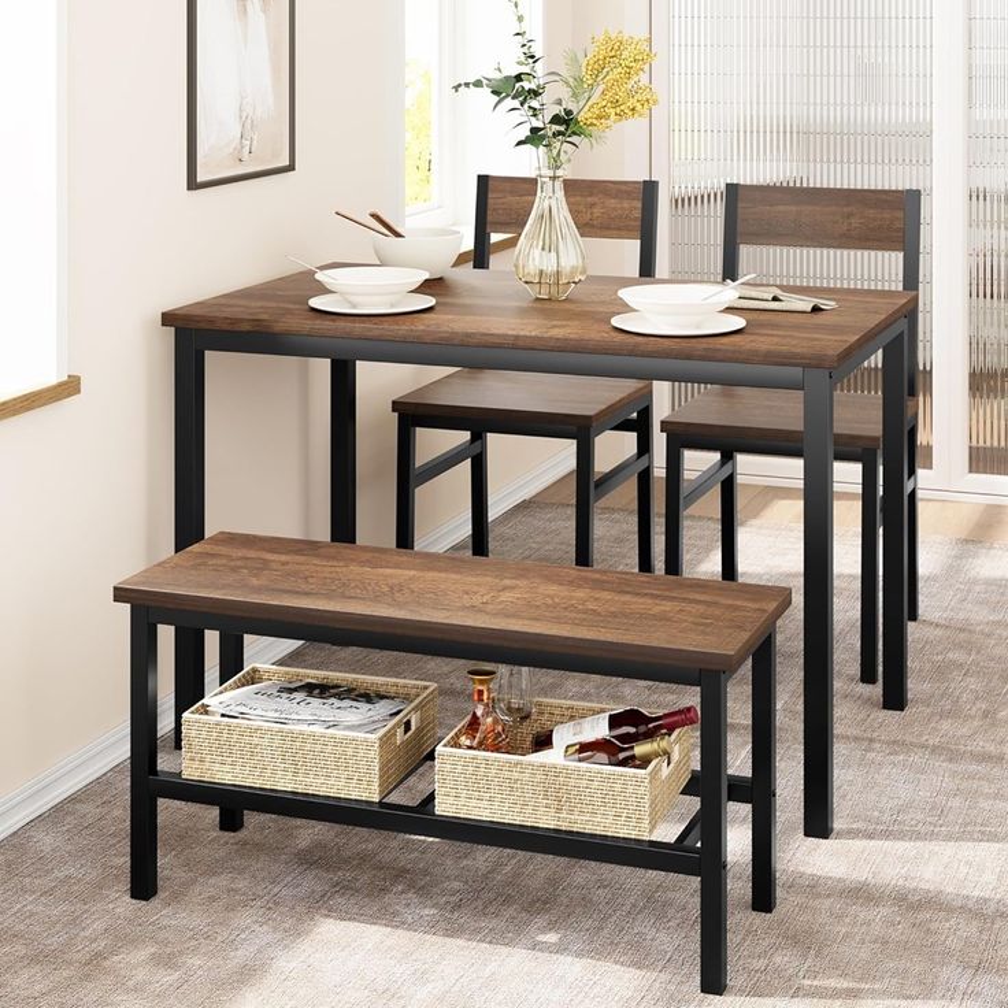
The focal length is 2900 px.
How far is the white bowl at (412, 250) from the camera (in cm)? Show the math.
Opposite edges: (374, 253), (460, 253)
True size across the line of sight ≈ 17.3 cm
Size in the image = 460 − 374 = 86 px
Depth = focal length × true size ÷ size in the image = 2900 × 17.3 ÷ 86 = 583.4 cm
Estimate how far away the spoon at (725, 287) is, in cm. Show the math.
Opposite edges: (701, 301), (754, 273)
True size across the line of sight ≈ 10.8 cm
Size in the image = √((754 − 701)² + (301 − 273)²) = 60 px
Depth = focal length × true size ÷ size in the image = 2900 × 10.8 ÷ 60 = 522.0 cm
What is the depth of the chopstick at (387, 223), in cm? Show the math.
Opposite edges: (370, 211), (403, 238)
True size across the line of sight ≈ 8.8 cm
Size in the image = √((403 − 370)² + (238 − 211)²) = 43 px
Depth = focal length × true size ÷ size in the image = 2900 × 8.8 ÷ 43 = 593.5 cm
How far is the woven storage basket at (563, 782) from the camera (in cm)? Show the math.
Opposite edges: (435, 750), (687, 780)
True size across the line of sight ≈ 36.1 cm
Size in the image = √((687 − 435)² + (780 − 750)²) = 254 px
Depth = focal length × true size ÷ size in the image = 2900 × 36.1 ÷ 254 = 412.2 cm
